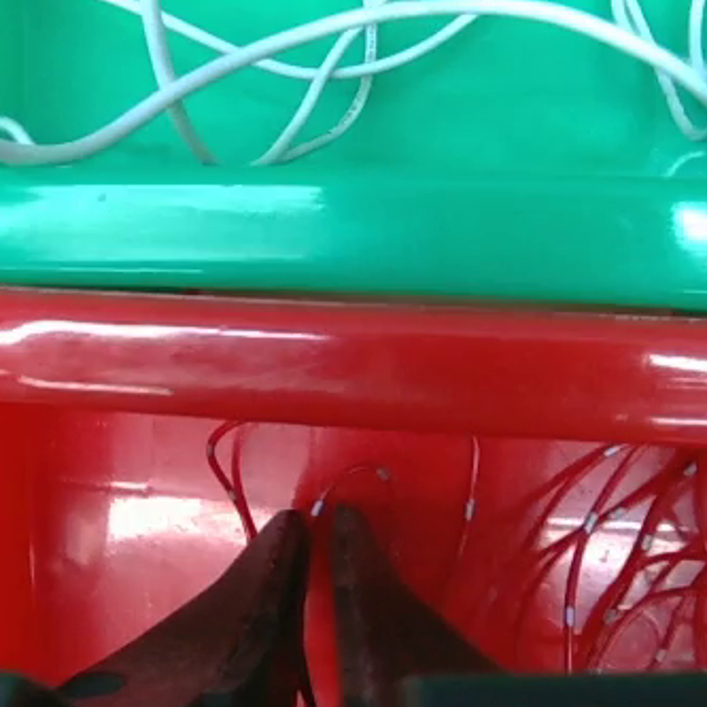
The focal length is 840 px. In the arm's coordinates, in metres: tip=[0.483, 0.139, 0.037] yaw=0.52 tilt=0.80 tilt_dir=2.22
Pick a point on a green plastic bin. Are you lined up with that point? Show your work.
Green plastic bin: pixel (529, 181)
Where the gripper would land if lowered vertically: (318, 528)
Error right in the image ~ 0.031 m
Error up in the image ~ 0.046 m
Image right, in the arm's axes = (cos(yaw), sin(yaw)) = (cos(0.52), sin(0.52)) = (0.868, 0.497)
Image up, in the arm's axes = (-sin(yaw), cos(yaw)) = (-0.497, 0.868)
Move = error right * image right + error up * image up = 0.031 * (0.868, 0.497) + 0.046 * (-0.497, 0.868) = (0.004, 0.055) m
New position = tip + move = (0.483, 0.139) + (0.004, 0.055) = (0.487, 0.194) m
Distance to move = sqrt(0.004**2 + 0.055**2) = 0.055 m
Lined up (within 0.02 m)? 0.055 >= 0.02, so no
